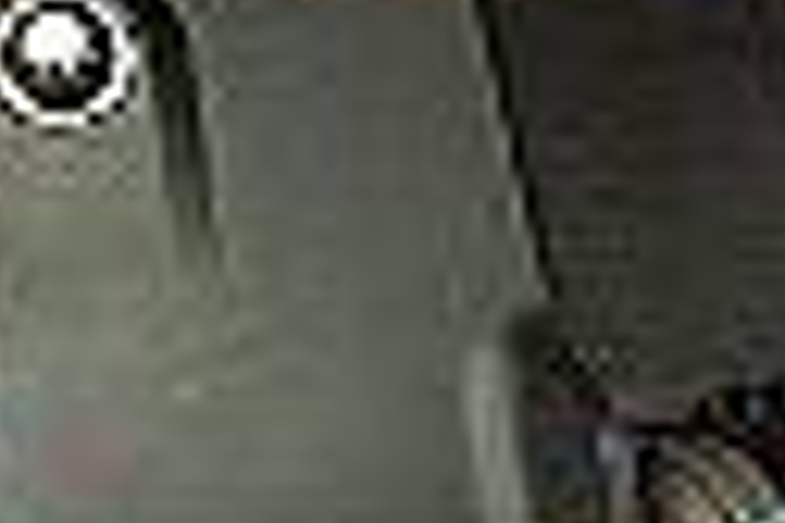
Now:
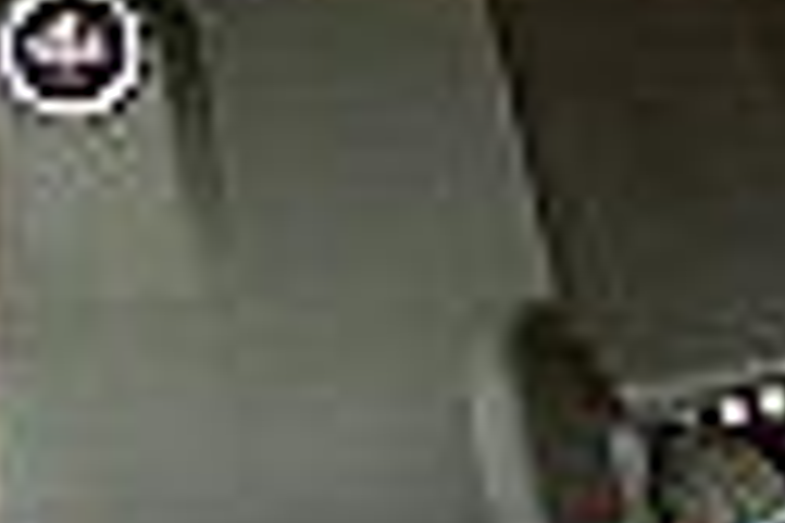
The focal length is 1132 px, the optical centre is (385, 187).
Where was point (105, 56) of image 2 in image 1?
moved
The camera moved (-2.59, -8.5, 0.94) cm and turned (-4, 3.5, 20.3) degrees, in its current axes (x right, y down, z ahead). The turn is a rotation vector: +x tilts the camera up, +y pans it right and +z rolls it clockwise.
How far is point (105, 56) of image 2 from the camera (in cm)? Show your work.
Match in image 1: it moved, so can't triangulate
Depth by eye ≈ 44.5 cm
